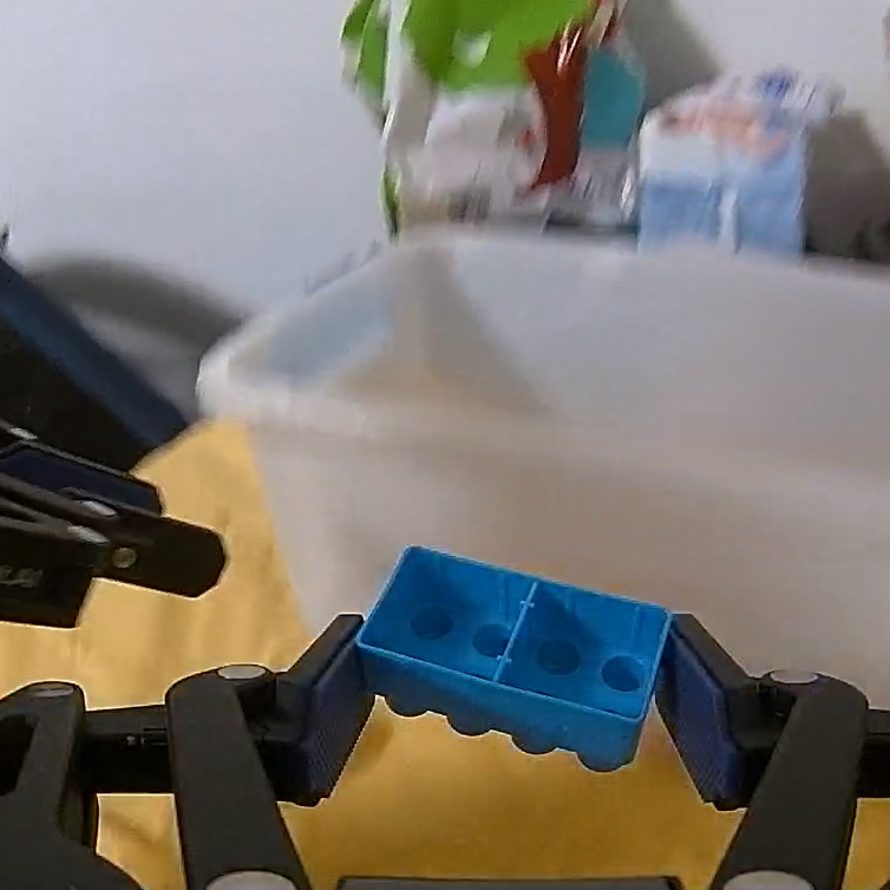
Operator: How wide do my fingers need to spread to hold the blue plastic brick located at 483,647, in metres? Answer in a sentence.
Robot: The blue plastic brick located at 483,647 is approximately 0.024 m in width.
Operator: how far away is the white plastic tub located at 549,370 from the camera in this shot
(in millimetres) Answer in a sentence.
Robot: Looking through the camera, the white plastic tub located at 549,370 is about 431 mm away.
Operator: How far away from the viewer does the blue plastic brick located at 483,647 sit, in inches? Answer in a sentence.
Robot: Measured from the camera, the blue plastic brick located at 483,647 is 5.2 in away.
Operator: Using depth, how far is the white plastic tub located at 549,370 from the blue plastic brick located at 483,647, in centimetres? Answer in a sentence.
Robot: From the white plastic tub located at 549,370 to the blue plastic brick located at 483,647 it is 30.6 cm.
